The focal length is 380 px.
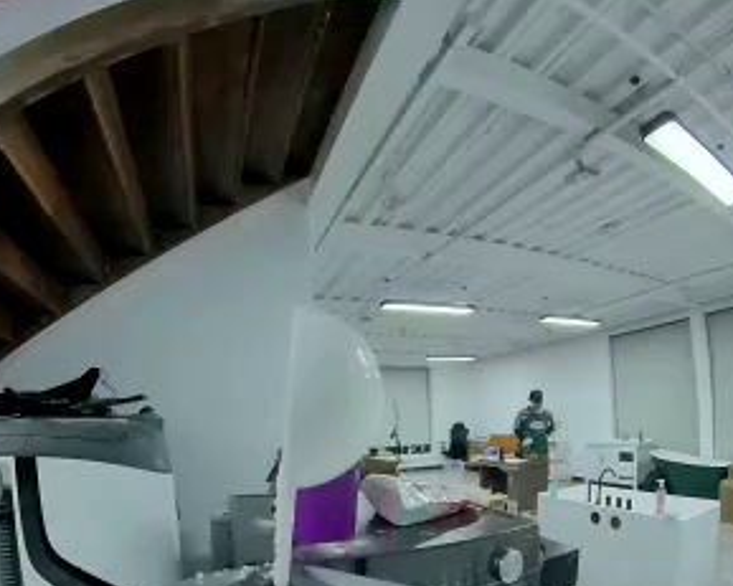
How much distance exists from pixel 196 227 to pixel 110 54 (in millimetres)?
1211

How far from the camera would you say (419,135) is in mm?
2239

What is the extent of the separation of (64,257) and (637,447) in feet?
20.828

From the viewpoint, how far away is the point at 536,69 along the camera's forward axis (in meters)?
1.788

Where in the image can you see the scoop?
[328, 412]

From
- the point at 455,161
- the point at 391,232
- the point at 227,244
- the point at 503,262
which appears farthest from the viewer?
the point at 503,262

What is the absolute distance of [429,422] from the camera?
5.287m

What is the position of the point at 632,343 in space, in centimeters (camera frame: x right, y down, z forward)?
(374.9, 53.7, 503.6)

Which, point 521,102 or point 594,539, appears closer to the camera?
point 521,102

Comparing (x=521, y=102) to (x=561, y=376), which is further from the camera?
(x=561, y=376)

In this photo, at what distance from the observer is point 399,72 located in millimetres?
1512

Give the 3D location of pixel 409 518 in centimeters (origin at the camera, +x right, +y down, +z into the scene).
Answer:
(10.2, 43.8, 67.9)

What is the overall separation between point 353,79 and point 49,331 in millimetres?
1838

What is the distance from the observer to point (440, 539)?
1.930ft

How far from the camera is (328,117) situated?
1.966m

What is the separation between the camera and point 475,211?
3089mm

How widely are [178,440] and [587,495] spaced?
3.351 meters

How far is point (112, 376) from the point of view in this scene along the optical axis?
156.8cm

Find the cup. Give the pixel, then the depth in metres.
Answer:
(328, 506), 0.582 metres
